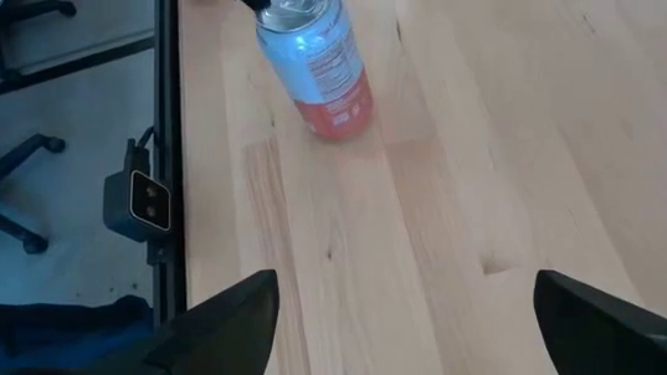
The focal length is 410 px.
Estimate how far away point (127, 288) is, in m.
1.25
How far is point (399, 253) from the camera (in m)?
0.32
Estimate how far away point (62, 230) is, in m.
1.37
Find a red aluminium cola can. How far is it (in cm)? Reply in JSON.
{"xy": [304, 30], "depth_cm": 25.5}
